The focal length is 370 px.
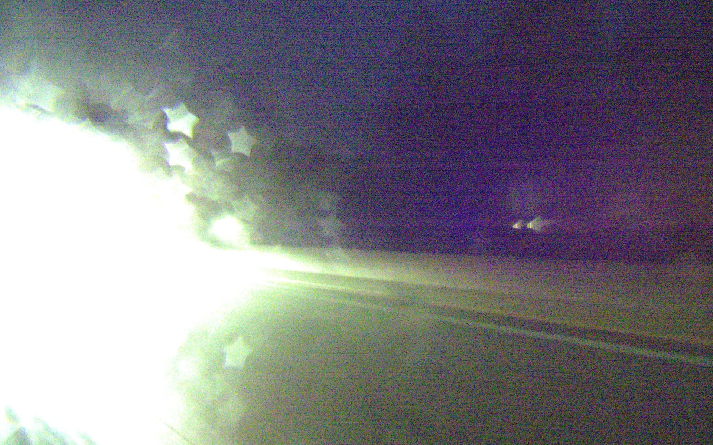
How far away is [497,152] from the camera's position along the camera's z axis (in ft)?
108

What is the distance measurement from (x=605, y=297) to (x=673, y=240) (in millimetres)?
2462

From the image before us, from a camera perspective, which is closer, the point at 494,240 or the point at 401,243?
the point at 494,240

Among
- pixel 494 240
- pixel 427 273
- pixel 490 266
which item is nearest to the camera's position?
pixel 490 266

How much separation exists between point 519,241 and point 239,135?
673cm

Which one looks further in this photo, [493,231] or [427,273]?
[493,231]

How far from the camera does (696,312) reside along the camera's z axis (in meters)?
4.57

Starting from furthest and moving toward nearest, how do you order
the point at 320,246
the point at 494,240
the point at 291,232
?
the point at 291,232
the point at 320,246
the point at 494,240

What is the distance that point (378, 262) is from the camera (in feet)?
25.7

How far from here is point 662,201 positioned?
27.0 metres

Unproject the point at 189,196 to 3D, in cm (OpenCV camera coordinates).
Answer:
(-173, -26, 396)

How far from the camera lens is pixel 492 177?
33.6 m

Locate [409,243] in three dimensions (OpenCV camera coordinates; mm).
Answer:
(1306, 483, 8330)

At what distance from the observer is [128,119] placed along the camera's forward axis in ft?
5.65

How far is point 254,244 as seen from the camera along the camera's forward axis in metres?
10.9

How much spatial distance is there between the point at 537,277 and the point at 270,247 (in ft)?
22.7

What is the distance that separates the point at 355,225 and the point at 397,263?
3.79 meters

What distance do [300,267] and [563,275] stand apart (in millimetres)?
5858

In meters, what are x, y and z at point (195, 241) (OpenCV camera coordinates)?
(-5.51, 0.69, 13.16)

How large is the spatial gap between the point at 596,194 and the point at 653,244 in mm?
31483

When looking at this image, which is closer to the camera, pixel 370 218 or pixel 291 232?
pixel 370 218

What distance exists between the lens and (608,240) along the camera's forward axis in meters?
6.99

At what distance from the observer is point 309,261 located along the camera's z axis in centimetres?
918
